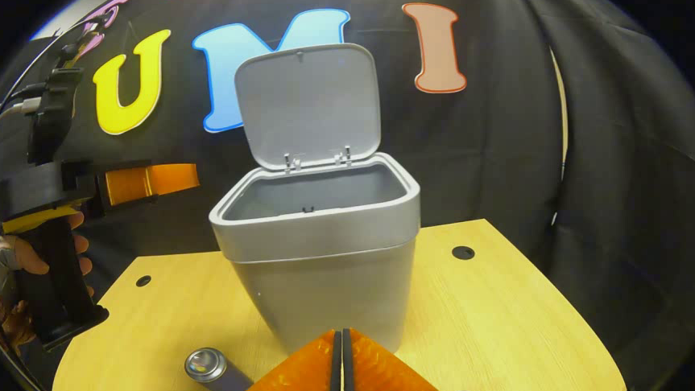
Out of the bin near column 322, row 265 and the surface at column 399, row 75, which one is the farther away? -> The surface at column 399, row 75
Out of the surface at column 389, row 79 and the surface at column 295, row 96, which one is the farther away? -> The surface at column 389, row 79
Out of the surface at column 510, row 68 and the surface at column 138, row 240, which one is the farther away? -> The surface at column 138, row 240
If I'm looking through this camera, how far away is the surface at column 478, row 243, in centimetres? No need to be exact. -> About 55 centimetres
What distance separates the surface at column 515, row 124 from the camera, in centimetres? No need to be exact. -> About 56 centimetres
